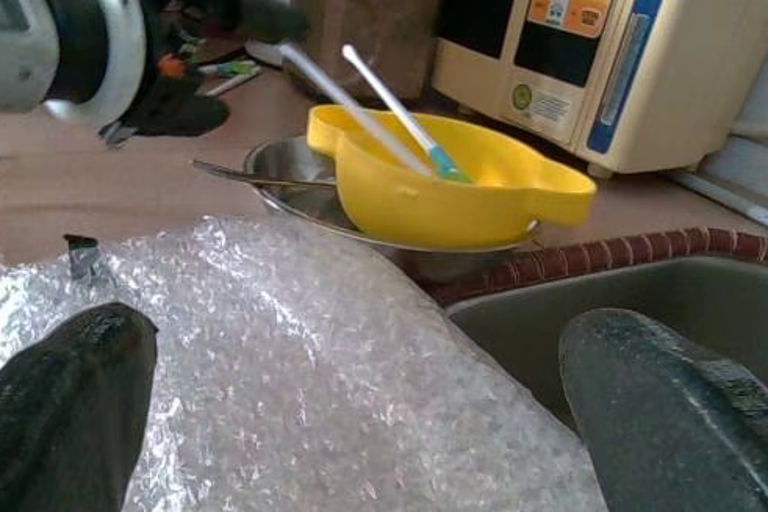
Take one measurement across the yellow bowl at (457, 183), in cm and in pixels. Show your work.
Real size ≈ 12.1 cm
Opposite edges: (336, 171), (593, 198)
Size in pixels = √((593 - 336)² + (198 - 171)²) = 258 px
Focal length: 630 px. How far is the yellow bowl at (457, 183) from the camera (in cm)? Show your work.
Depth = focal length × real size / size in pixels = 630 × 12.1 / 258 = 29.5 cm
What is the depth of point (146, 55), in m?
0.259
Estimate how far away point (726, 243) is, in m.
0.423
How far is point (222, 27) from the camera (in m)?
0.283
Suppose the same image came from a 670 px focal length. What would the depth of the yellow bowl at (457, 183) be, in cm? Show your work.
Depth = focal length × real size / size in pixels = 670 × 12.1 / 258 = 31.4 cm
